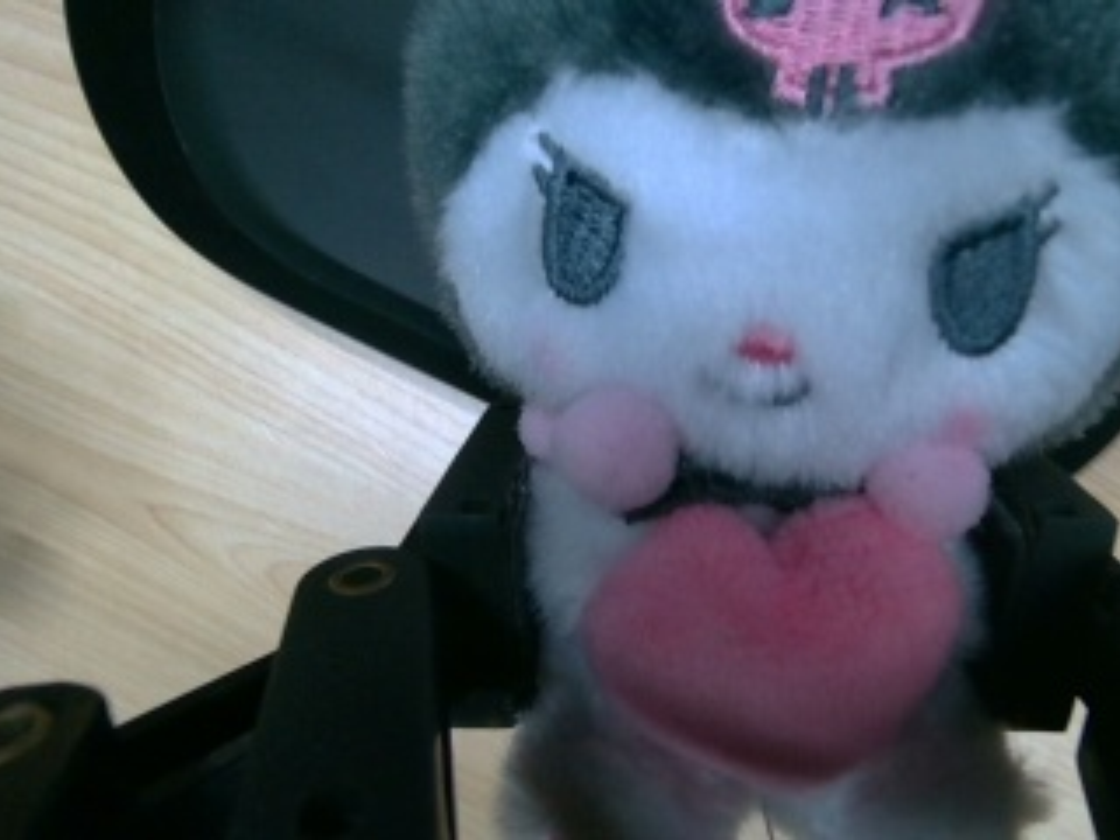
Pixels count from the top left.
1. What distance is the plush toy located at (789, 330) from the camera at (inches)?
2.5
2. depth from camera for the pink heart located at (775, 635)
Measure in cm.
6.6
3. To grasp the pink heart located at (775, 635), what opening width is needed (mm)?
28
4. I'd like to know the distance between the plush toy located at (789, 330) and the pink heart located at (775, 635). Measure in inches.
1.0
